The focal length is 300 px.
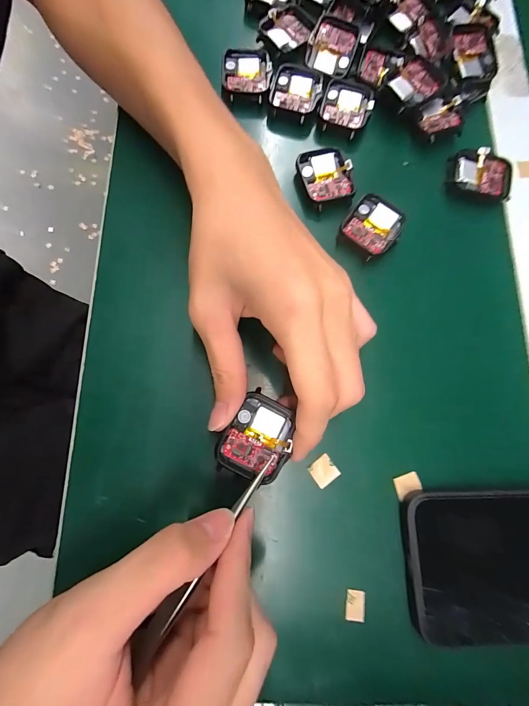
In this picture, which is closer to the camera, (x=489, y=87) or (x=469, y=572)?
(x=469, y=572)

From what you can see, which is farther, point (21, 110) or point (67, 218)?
point (21, 110)

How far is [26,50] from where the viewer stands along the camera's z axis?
114.8cm

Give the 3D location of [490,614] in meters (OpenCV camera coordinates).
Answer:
(0.124, 0.144, 0.164)

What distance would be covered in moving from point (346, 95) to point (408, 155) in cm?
6.7

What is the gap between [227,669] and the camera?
10.6 cm

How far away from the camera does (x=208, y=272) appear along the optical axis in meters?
0.15

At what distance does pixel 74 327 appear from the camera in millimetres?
349

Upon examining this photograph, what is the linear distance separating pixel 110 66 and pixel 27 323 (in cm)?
25.1

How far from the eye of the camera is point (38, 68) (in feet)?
3.72

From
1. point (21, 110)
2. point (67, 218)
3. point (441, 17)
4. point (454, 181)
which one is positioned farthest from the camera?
point (21, 110)

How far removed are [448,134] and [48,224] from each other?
118.4cm

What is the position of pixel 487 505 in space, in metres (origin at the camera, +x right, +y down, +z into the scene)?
(0.132, 0.090, 0.176)

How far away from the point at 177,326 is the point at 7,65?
1686 millimetres

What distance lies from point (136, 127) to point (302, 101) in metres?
0.13

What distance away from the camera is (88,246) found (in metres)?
1.01

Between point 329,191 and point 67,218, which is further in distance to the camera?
point 67,218

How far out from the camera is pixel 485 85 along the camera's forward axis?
0.778ft

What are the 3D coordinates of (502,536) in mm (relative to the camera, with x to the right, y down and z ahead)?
(139, 107, 174)

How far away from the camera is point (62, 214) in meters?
1.01

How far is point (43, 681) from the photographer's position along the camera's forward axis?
101 millimetres

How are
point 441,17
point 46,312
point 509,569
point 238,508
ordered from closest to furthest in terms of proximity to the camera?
point 238,508, point 509,569, point 441,17, point 46,312

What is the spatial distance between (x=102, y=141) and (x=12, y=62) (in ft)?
1.58
